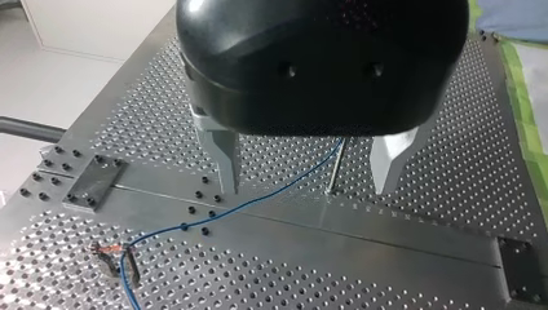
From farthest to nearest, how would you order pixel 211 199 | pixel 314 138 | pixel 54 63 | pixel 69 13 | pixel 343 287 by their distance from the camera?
pixel 54 63 → pixel 69 13 → pixel 314 138 → pixel 211 199 → pixel 343 287

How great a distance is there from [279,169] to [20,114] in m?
1.515

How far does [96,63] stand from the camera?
1.937 meters

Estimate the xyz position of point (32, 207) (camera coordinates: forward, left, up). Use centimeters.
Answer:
(55.7, 34.7, -5.7)

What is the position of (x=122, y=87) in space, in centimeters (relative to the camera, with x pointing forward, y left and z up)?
(75.4, 29.9, 15.4)

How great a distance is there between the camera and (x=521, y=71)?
90.8cm

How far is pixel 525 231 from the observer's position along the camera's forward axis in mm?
596

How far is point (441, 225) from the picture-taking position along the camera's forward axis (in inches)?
23.32

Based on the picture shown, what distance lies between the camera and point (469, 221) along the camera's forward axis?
0.601m

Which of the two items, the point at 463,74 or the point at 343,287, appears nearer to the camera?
the point at 343,287

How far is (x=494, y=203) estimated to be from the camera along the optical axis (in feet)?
2.066

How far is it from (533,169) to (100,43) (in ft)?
6.104

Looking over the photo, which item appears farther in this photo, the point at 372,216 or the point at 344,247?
the point at 372,216

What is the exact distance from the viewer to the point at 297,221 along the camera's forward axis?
0.577 m

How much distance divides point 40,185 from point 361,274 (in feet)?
1.576

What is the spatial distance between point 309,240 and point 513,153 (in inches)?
17.10

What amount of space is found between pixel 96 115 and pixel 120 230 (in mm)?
257

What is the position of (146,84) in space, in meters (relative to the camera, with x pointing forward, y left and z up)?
(0.767, 0.257, 0.161)

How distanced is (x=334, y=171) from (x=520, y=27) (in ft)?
2.655

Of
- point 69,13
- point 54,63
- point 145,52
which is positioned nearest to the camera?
point 145,52

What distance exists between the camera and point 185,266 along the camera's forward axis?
1.684ft

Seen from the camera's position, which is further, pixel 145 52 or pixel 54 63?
pixel 54 63

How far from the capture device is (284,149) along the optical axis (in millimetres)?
677
